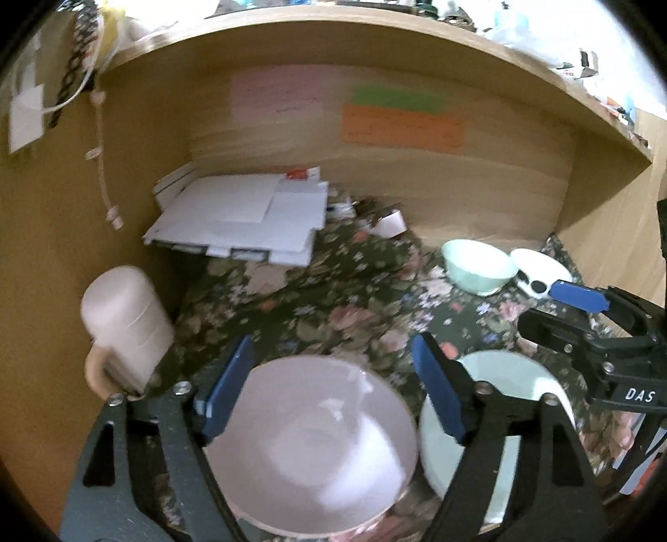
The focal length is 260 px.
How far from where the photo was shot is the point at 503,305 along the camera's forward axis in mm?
357

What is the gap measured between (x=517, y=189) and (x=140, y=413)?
0.596m

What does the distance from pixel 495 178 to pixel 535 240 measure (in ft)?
0.715

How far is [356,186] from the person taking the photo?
0.416 meters

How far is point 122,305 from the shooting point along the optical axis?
155 millimetres

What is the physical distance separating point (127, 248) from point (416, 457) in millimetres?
349

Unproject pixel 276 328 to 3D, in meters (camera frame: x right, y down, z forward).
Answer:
(-0.073, 0.075, 0.312)

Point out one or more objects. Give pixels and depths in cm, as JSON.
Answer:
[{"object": "flowered bench", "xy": [333, 300], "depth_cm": 36.3}, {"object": "pink plate", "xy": [316, 450], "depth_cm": 18.8}, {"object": "pink mug", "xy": [124, 325], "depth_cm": 15.5}]

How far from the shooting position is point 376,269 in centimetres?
37.1

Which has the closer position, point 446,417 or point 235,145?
point 446,417

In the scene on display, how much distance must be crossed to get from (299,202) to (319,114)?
0.549 feet

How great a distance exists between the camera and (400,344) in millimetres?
302

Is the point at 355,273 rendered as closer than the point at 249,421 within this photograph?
No

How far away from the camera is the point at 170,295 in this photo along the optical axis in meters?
0.301

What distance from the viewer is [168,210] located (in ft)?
0.938

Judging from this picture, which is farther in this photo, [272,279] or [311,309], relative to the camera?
[311,309]

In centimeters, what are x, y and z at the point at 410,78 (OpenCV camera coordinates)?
(11.8, -29.7, 30.5)

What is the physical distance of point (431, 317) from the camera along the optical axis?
1.112 feet
